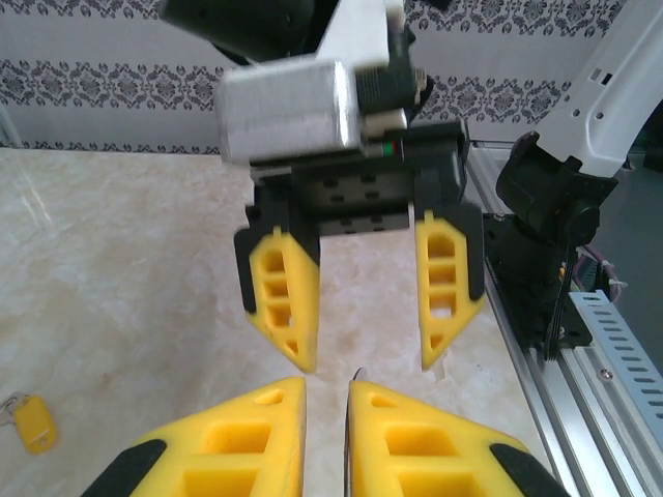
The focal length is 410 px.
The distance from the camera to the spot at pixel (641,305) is 42.7 cm.
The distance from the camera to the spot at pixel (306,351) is 17.6 cm.
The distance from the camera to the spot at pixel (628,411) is 33.8 cm.
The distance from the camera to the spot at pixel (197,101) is 65.4 cm.
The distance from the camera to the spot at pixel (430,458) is 6.1 cm.
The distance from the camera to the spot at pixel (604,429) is 32.7 cm.
